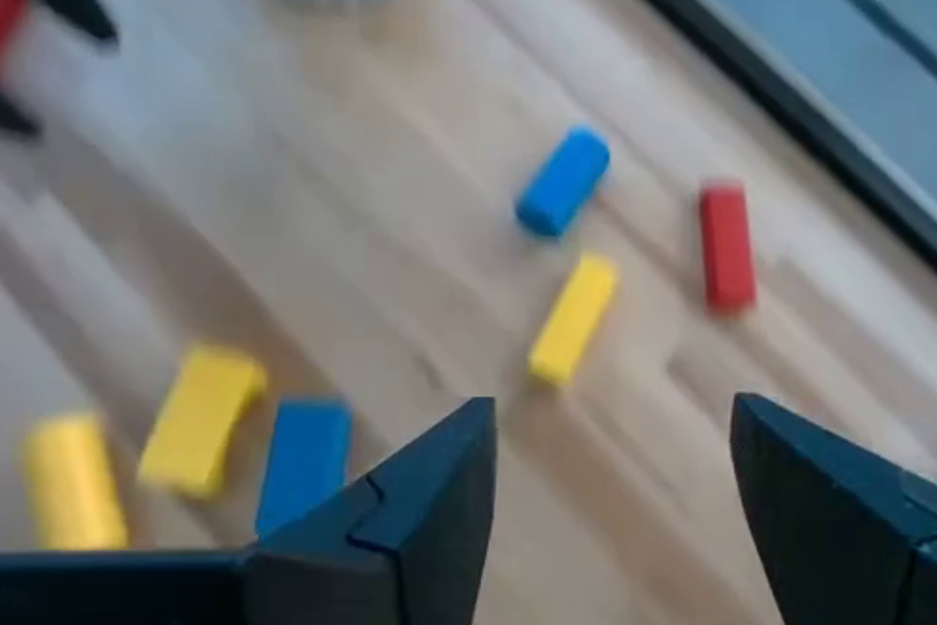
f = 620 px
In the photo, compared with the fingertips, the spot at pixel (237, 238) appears higher.
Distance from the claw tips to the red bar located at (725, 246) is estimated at 28.2 centimeters.
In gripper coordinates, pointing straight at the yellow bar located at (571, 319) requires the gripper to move down.
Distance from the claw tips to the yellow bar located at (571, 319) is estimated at 22.8 centimeters.
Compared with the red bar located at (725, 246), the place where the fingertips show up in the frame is lower.
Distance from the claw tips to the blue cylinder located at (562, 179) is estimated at 26.3 centimeters.
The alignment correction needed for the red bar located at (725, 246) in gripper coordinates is 8.8 centimeters to the right and 3.6 centimeters down.
